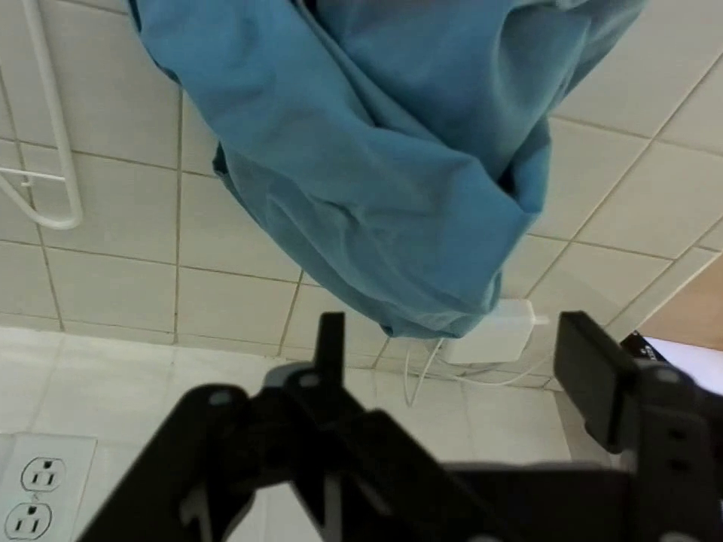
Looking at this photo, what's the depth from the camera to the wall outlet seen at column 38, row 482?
roughly 487 mm
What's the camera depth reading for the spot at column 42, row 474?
roughly 492 mm
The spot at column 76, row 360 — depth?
roughly 561 mm
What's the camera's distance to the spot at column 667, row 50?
roughly 356 mm
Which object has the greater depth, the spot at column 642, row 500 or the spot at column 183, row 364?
the spot at column 183, row 364
